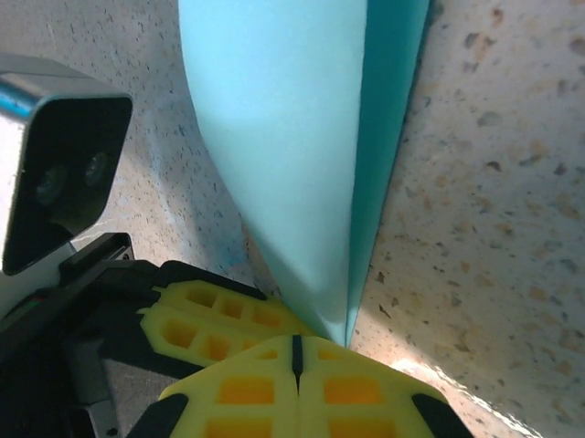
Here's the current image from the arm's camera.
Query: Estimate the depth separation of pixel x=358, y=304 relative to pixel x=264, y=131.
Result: 0.023 meters
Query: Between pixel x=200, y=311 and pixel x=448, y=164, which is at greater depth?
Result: Pixel x=200, y=311
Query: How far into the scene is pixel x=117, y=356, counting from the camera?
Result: 0.087 meters
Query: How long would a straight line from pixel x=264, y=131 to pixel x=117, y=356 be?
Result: 0.065 meters
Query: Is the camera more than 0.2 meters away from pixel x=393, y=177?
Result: Nope
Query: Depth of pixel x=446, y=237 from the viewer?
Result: 0.075 meters
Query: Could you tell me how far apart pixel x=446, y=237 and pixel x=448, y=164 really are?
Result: 0.016 meters
